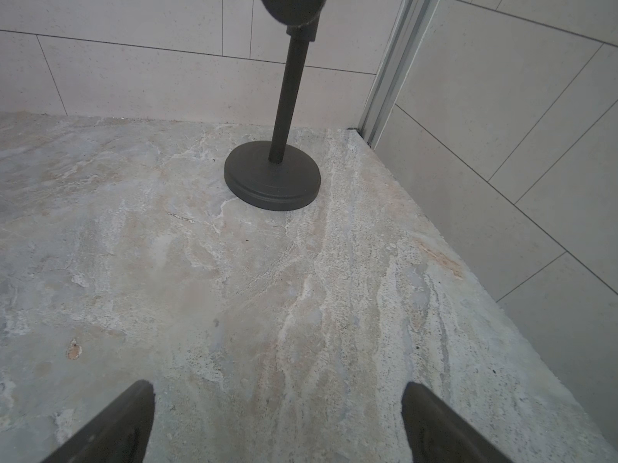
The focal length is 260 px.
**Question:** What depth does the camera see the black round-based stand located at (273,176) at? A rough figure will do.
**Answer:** 28 cm.

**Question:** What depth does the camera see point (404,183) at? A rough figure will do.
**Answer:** 42 cm.

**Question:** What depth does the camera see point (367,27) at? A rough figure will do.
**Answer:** 38 cm.

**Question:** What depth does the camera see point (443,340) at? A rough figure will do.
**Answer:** 21 cm.

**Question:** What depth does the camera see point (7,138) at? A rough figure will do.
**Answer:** 26 cm.

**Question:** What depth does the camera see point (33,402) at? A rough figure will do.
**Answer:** 12 cm.

